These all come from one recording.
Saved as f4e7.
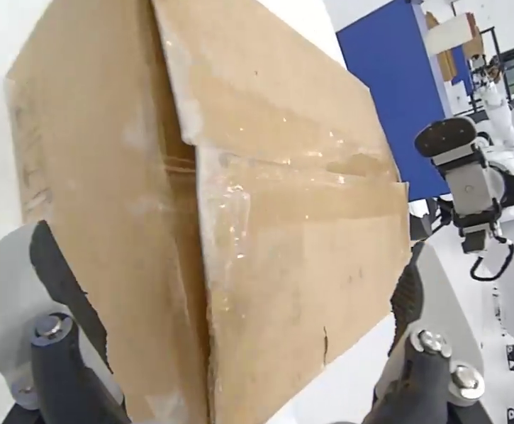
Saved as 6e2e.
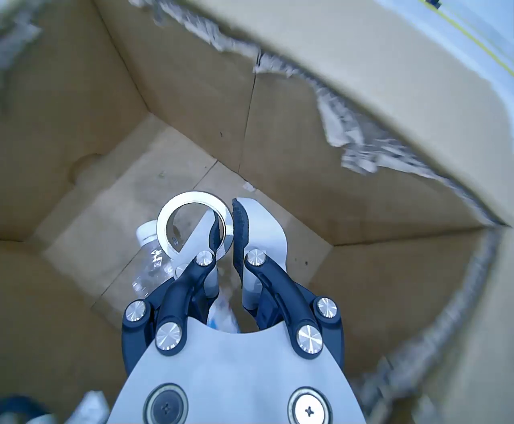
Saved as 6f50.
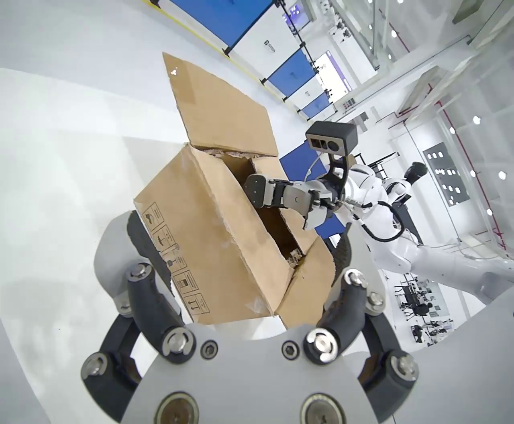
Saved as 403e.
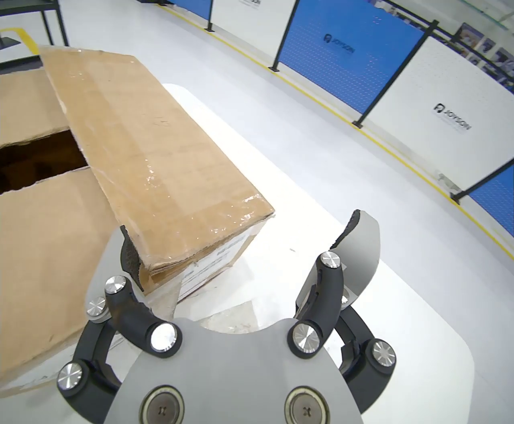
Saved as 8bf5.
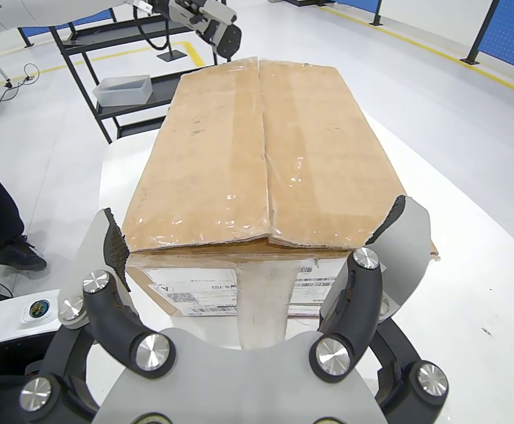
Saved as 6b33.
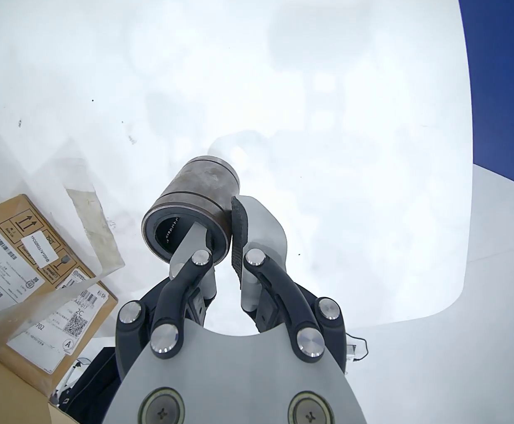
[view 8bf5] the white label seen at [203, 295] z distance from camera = 0.241 metres
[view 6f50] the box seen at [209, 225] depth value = 0.251 metres
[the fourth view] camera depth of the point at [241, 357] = 0.054 metres
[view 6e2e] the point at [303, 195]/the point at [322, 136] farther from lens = The point at [303, 195]
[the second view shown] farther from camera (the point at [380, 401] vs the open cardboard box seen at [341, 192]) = The open cardboard box seen at [341, 192]
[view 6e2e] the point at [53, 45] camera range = 0.121 metres
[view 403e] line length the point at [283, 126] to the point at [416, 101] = 1.506 metres
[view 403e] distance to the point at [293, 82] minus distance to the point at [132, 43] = 0.565 metres
